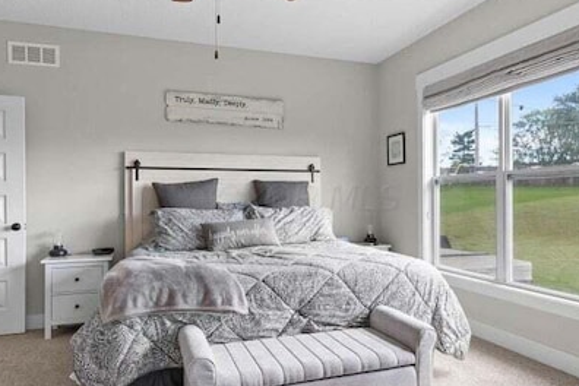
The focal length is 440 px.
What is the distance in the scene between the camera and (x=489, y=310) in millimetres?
3339

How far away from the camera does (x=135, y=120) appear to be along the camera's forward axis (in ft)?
13.7

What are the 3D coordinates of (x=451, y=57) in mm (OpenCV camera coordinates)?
(1381, -1150, 3704)

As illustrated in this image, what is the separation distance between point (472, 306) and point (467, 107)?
1677 millimetres

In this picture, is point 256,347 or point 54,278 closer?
point 256,347

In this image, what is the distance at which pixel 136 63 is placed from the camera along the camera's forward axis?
4.17 m

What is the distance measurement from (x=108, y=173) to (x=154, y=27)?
137cm

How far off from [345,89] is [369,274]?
2789mm

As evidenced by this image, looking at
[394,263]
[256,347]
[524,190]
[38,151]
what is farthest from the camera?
[38,151]

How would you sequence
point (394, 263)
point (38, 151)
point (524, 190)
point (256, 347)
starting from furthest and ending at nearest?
point (38, 151)
point (524, 190)
point (394, 263)
point (256, 347)

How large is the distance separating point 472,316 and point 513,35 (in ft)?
7.06

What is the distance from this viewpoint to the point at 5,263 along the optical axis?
12.2 feet

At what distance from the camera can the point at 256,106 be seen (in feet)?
14.7

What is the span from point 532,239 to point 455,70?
1.50 metres

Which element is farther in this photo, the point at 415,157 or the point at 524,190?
the point at 415,157

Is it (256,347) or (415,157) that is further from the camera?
(415,157)

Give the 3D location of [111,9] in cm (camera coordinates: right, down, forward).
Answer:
(-141, -146, 358)

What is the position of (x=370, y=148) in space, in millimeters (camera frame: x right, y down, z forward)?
(917, -498, 4900)

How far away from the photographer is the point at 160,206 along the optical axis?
402 centimetres

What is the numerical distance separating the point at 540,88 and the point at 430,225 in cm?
153

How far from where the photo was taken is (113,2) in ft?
11.3

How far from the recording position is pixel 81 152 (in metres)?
4.01

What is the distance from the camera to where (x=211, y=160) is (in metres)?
4.30
